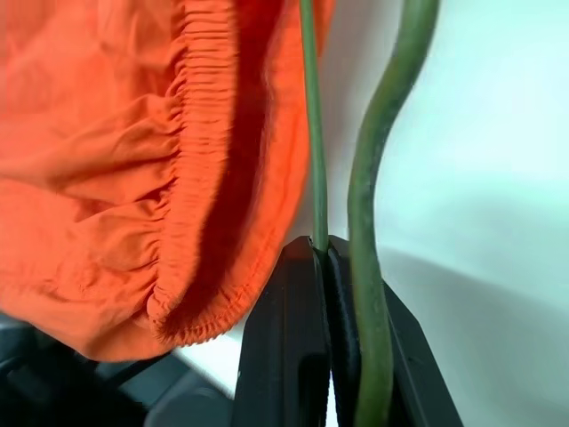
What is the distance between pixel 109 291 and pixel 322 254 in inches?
3.67

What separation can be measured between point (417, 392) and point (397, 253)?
0.08m

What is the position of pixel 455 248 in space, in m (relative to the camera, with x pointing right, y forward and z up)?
(0.063, 0.126, -0.012)

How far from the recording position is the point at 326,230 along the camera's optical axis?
8.7 centimetres

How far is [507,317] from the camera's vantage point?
0.385 feet

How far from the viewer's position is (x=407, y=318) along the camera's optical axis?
0.07m

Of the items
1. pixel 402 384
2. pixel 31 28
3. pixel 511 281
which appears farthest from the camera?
pixel 31 28

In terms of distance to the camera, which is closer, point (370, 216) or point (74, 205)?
point (370, 216)

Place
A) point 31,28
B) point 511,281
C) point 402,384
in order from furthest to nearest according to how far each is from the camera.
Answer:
point 31,28 > point 511,281 > point 402,384

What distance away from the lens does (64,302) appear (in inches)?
5.84

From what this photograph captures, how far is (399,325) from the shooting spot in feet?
0.22

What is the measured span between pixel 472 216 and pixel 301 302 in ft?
0.29

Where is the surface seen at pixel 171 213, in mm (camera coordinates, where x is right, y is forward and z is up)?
(-37, 119, 0)

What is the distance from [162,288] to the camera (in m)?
0.12

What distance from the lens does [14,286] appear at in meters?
0.16

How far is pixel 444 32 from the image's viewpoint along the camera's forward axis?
138 mm

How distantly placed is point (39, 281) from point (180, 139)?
10.3 centimetres

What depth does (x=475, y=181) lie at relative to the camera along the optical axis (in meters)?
0.13

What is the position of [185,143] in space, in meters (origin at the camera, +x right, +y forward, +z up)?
(-0.031, 0.114, 0.023)

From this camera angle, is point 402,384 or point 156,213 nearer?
point 402,384

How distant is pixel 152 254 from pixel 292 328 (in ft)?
0.27

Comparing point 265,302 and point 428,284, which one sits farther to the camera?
point 428,284

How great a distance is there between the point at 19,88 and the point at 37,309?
0.10m
